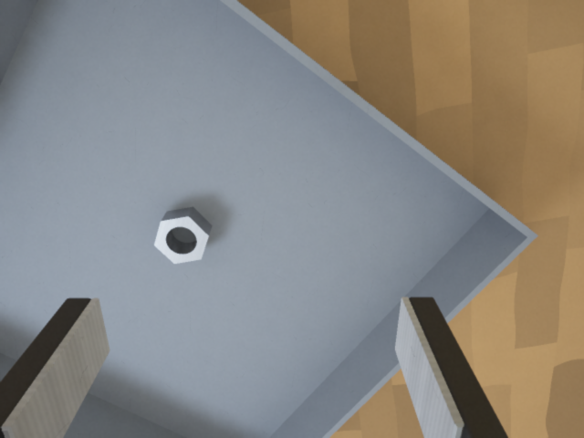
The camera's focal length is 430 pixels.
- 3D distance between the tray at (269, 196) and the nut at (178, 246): 2 inches
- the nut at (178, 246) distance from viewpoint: 9 inches
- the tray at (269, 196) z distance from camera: 9 inches
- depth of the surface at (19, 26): 8 inches
